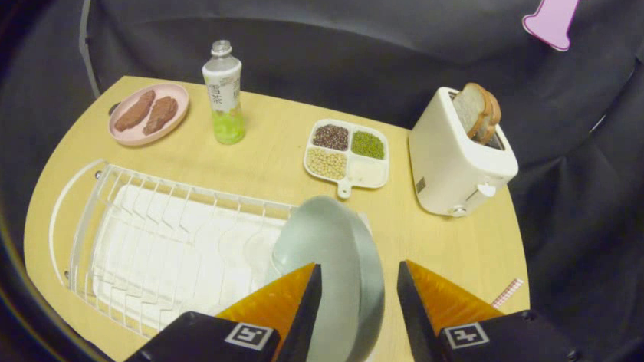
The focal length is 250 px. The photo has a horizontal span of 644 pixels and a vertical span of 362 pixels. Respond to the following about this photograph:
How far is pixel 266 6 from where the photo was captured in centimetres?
39.8

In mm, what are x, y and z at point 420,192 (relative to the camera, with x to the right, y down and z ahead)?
(177, 24, 422)

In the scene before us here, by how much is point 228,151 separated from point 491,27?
25.19 inches

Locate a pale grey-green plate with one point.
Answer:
[332, 255]

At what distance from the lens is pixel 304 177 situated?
43.9cm

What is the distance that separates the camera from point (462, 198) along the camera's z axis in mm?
359

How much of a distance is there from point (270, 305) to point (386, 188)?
388 millimetres

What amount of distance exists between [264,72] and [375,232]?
49.7cm

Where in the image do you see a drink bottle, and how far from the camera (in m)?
[223, 93], 0.358 m

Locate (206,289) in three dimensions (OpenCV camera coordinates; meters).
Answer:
(-0.168, 0.172, 0.285)

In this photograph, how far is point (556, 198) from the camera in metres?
0.59

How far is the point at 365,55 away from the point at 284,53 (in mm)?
189

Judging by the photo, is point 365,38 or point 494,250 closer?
point 494,250

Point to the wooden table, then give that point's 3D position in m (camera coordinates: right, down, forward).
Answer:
(278,156), at (-0.083, -0.053, 0.464)

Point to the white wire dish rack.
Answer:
[163,248]

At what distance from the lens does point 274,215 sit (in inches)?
14.63

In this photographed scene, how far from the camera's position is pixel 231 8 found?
0.40 meters

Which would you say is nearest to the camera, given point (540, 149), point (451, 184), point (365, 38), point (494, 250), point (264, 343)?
point (264, 343)

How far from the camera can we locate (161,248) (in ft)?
1.00

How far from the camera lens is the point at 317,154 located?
1.503 ft

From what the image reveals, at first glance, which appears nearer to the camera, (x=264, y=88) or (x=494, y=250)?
(x=494, y=250)
